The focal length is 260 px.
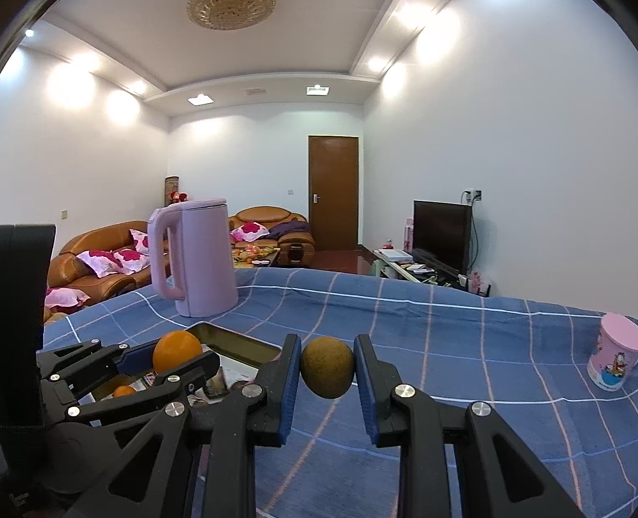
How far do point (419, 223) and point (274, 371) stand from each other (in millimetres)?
2136

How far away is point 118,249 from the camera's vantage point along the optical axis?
7.448 feet

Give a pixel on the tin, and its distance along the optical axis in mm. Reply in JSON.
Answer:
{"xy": [234, 343], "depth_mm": 311}

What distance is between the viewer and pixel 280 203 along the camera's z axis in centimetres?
426.6

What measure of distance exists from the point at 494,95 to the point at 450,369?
5.462 feet

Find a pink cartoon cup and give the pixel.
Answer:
(619, 351)

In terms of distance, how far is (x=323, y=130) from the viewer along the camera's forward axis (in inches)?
161.91

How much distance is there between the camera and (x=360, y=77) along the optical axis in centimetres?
300.3

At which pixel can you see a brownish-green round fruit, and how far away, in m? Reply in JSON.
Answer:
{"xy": [327, 366], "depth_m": 0.103}

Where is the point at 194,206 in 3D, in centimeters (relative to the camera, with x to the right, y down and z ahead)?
(-21.7, -9.4, 40.4)

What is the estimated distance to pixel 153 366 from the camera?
0.136 metres

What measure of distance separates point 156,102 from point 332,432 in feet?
15.585

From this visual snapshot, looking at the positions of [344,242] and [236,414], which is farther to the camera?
[344,242]

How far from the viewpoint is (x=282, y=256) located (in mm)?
3289

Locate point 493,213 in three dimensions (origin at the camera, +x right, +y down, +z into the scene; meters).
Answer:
(1.059, -0.297, 1.289)

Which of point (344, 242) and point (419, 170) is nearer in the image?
point (419, 170)

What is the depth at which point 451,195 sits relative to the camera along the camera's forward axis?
5.775 feet

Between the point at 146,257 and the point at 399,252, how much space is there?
258.9cm

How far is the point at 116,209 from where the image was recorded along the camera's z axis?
258.4cm
